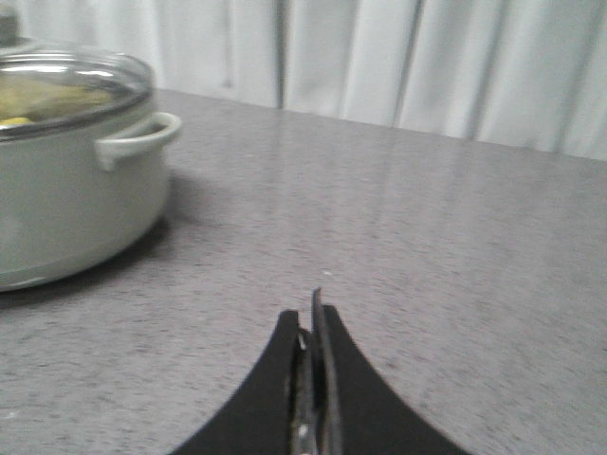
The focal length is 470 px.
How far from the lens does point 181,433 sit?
0.279 metres

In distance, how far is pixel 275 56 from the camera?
2.507 ft

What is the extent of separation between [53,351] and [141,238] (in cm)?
14.3

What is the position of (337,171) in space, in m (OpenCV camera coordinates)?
(0.047, -0.059, 0.606)

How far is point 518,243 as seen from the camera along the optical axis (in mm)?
483

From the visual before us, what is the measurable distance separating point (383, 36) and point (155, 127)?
1.425 feet

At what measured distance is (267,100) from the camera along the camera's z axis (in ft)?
2.643

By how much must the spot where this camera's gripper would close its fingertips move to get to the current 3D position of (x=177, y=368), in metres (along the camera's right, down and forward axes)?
(-0.086, 0.071, 0.202)

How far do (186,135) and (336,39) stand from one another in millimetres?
276

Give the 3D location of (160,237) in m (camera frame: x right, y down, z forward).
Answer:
(-0.135, 0.020, 0.450)

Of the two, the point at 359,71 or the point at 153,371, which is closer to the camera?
the point at 153,371

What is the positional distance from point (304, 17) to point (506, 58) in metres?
0.300

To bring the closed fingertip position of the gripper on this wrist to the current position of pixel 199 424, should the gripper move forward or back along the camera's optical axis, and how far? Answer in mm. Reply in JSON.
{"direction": "forward", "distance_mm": 168}

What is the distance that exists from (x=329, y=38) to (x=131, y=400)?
1.980 ft

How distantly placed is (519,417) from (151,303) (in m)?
0.274

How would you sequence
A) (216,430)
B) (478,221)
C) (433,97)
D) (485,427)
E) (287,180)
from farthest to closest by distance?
(433,97) → (287,180) → (478,221) → (485,427) → (216,430)

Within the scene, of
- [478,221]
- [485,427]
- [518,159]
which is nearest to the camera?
[485,427]

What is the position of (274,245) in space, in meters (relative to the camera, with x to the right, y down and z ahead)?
(-0.025, 0.028, 0.449)

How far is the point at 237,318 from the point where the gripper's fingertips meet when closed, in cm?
25.6

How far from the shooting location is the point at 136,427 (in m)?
0.280

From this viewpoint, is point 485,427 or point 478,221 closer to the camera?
point 485,427

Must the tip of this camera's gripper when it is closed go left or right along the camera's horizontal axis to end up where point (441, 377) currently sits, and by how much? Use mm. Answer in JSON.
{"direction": "right", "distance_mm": 95}

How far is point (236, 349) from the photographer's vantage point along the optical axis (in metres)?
0.336

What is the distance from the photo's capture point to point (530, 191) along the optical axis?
589 mm

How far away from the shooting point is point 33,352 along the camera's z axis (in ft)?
1.059

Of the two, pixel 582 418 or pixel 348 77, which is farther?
pixel 348 77

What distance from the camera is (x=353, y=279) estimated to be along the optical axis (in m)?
0.414
